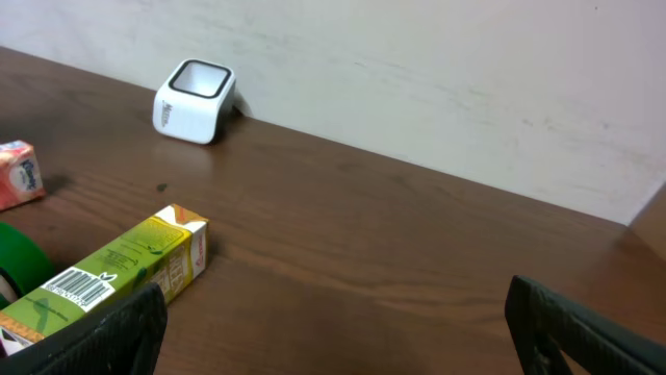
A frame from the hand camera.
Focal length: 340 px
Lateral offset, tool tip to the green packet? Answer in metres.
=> 0.119 to the left
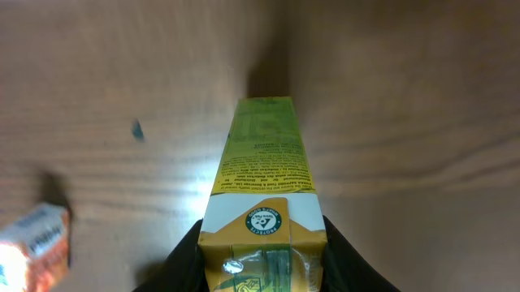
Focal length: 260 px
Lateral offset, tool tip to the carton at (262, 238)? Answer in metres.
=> 0.002 to the right
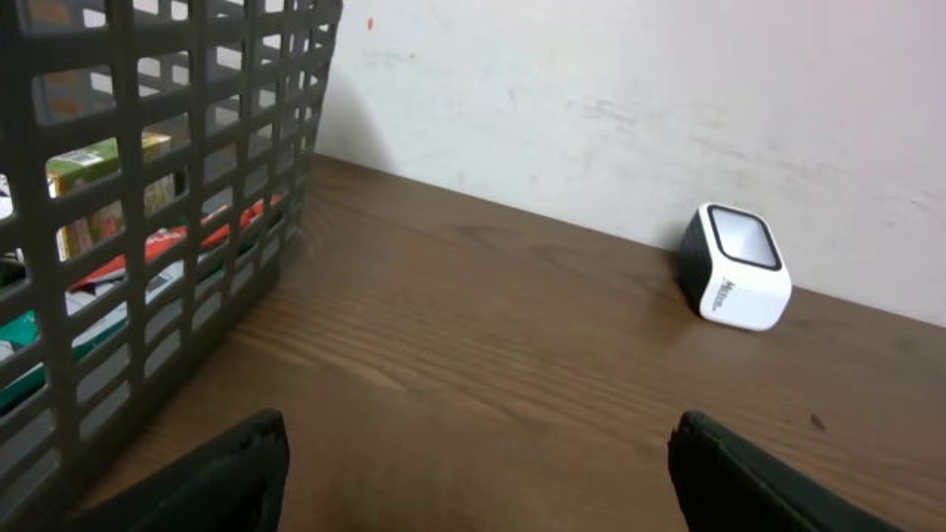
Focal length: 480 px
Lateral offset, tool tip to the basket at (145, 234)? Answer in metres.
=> 0.129 to the left
